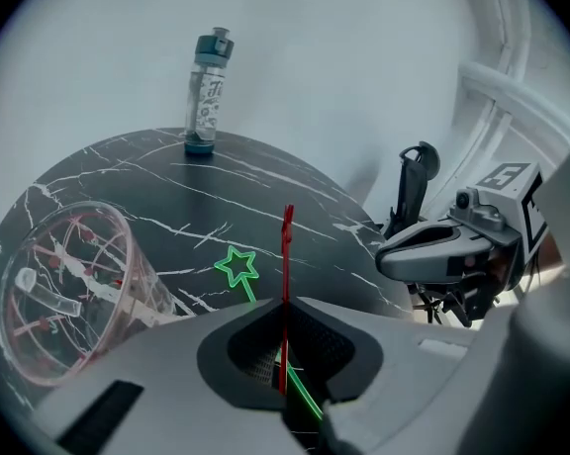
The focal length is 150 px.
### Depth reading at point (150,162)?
21.9 centimeters

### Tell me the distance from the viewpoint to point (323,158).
81.7 centimeters

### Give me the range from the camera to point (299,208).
26.7 centimeters

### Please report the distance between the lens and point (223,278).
13.7 centimeters

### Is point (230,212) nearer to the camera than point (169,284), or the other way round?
Point (169,284)

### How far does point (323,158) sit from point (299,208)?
69.3 centimeters

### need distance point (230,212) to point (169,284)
12.0 centimeters

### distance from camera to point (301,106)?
55.9 centimeters

